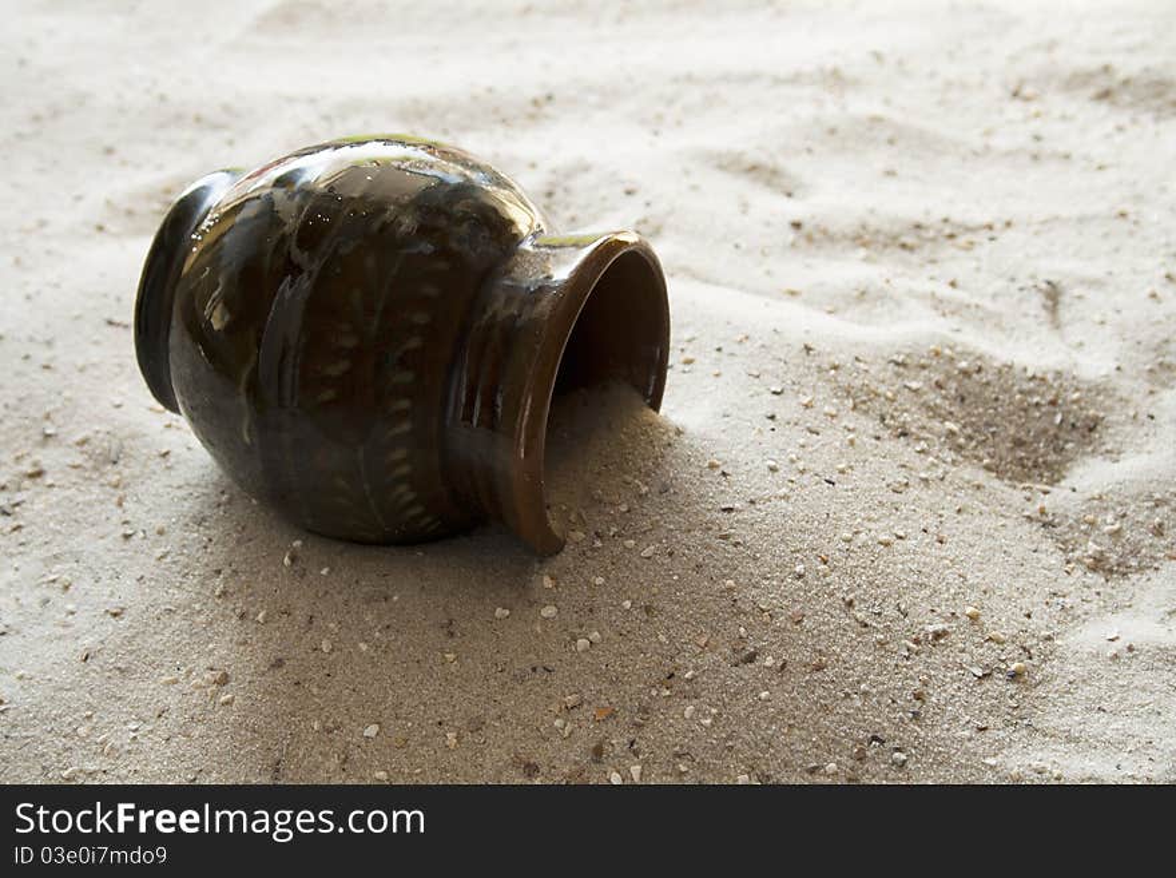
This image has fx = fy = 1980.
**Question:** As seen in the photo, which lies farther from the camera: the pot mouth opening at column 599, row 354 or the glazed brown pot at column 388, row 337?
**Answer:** pot mouth opening

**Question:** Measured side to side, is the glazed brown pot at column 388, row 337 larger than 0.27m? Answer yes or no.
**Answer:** no

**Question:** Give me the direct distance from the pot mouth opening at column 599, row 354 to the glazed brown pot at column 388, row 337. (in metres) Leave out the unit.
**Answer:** 0.087

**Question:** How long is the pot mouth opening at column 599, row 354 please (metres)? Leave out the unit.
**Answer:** 0.082

